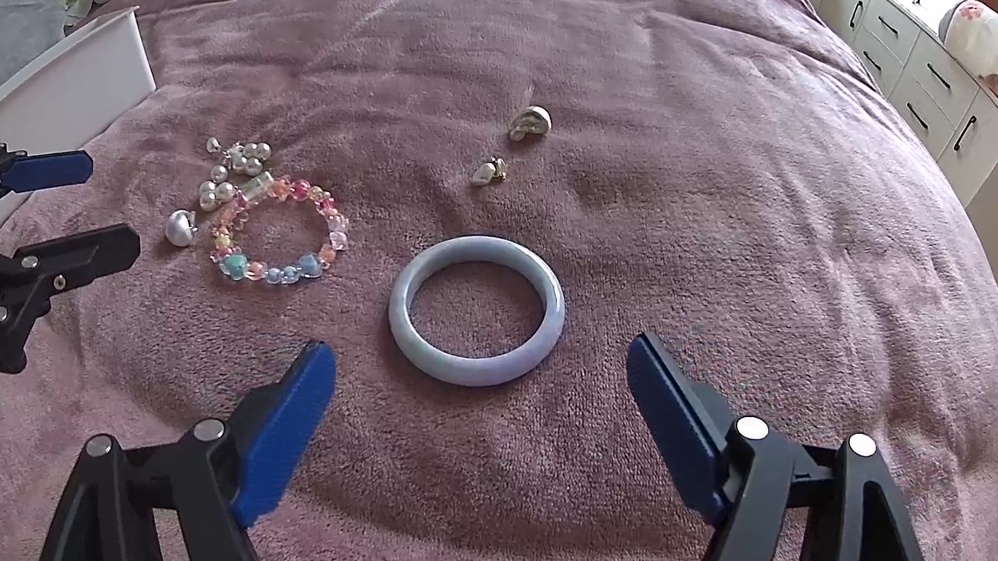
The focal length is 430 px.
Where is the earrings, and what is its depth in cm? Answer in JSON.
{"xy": [530, 123], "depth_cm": 25.6}
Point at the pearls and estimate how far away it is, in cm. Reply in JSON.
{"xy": [220, 172], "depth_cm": 23.3}
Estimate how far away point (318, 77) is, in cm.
30.5
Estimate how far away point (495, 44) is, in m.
0.330
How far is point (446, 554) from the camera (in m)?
0.115
